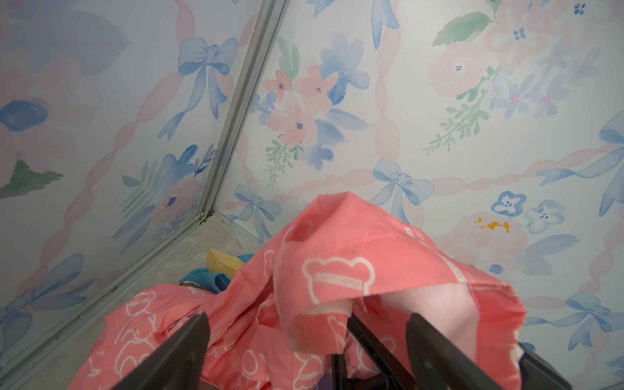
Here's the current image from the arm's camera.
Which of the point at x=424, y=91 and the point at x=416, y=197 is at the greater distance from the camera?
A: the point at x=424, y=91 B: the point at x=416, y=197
B
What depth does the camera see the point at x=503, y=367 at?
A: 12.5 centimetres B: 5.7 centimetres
A
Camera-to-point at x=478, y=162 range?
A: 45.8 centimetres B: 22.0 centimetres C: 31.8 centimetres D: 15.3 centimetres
A
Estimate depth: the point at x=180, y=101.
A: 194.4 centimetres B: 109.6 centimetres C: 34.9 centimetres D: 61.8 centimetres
C
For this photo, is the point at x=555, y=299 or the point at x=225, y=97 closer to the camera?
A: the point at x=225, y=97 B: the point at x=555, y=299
A
